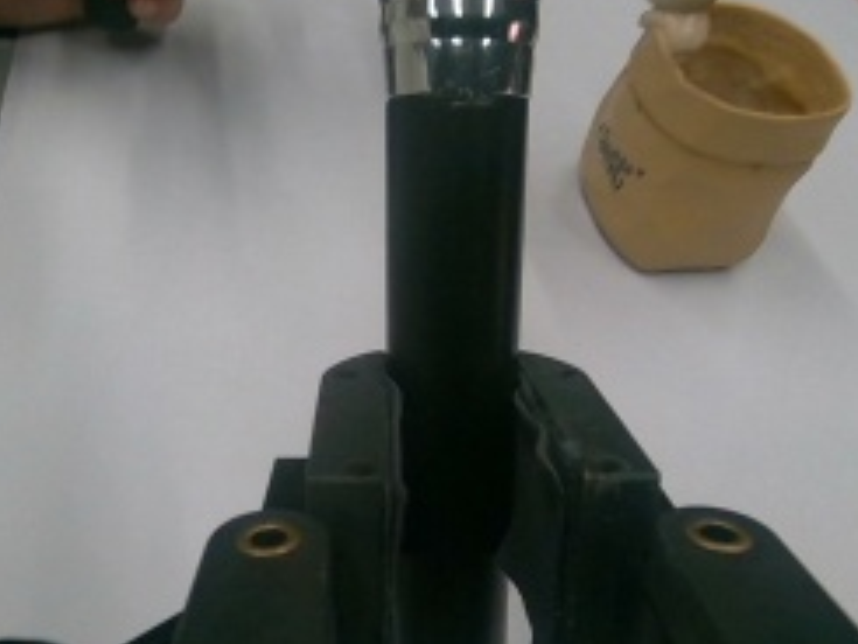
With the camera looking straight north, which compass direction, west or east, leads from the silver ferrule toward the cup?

east

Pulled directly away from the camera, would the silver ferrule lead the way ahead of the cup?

no

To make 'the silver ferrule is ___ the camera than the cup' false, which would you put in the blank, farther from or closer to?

farther from

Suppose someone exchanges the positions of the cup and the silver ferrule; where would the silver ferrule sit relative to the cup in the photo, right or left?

right

